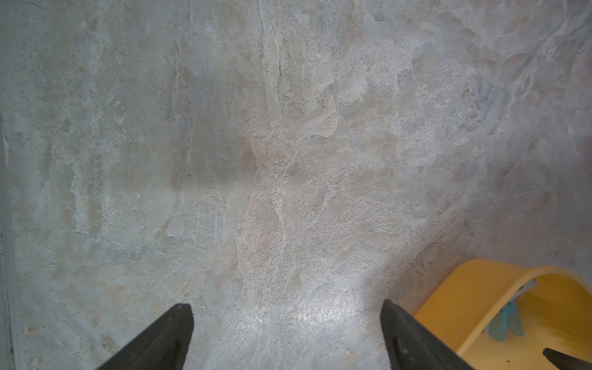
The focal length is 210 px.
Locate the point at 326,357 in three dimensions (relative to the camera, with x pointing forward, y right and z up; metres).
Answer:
(0.212, 0.040, -0.158)

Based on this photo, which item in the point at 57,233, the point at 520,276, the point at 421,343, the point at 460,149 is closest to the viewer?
the point at 421,343

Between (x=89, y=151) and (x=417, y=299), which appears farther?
(x=417, y=299)

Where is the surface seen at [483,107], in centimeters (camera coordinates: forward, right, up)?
(22.4, 21.1, 8.7)

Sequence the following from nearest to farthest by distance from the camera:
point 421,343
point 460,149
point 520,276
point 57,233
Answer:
1. point 421,343
2. point 520,276
3. point 57,233
4. point 460,149

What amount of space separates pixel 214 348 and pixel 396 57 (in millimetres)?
329

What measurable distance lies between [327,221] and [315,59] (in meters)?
0.153

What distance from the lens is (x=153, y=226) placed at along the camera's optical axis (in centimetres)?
19.6

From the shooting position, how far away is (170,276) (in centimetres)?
19.7

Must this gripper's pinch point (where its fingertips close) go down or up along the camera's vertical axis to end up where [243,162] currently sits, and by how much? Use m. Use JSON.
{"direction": "up", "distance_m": 0.078}

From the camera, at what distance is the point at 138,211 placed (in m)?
0.194

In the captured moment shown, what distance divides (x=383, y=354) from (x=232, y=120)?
0.897 feet

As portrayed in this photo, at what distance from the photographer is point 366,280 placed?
215mm

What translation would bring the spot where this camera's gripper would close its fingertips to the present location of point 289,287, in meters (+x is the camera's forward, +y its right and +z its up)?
(0.113, 0.001, -0.038)

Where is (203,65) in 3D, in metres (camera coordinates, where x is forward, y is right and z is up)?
(0.197, -0.080, 0.114)

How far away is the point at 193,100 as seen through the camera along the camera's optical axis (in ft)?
0.647

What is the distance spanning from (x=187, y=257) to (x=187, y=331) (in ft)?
0.392

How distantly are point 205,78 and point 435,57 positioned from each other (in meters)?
0.238

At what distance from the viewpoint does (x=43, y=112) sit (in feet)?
0.610

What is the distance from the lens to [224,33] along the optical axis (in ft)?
0.651

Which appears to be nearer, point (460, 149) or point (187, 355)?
point (187, 355)

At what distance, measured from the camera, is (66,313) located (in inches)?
7.47

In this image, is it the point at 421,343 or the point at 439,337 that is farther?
the point at 439,337

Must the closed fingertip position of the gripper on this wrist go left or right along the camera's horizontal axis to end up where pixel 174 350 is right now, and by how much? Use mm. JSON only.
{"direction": "left", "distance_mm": 44}

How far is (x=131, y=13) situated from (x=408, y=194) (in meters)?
0.314

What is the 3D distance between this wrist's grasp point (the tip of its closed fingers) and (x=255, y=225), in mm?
115

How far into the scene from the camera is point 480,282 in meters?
0.186
